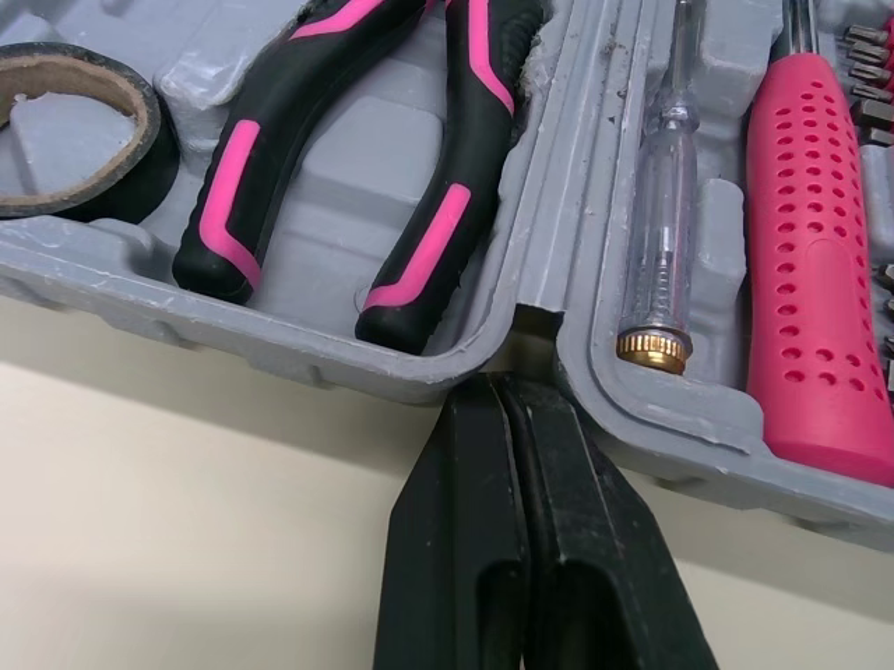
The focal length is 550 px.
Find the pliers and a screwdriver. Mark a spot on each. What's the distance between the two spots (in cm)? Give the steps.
Pliers: pixel (296, 80), depth ≈ 10.6 cm
Screwdriver: pixel (815, 376), depth ≈ 9.4 cm
Gap in the image plane ≈ 10.8 cm
Depth gap = 10.6 - 9.4 = 1.2 cm
Distance = √(gap in the image plane² + depth gap²) = √(10.8² + 1.2²) = 10.9 cm
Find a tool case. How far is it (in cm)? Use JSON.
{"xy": [687, 432], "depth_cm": 8.2}
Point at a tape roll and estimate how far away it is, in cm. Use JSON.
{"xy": [132, 184], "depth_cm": 10.0}
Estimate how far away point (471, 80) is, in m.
0.112
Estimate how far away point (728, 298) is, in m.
0.110
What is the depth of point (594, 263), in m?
0.095
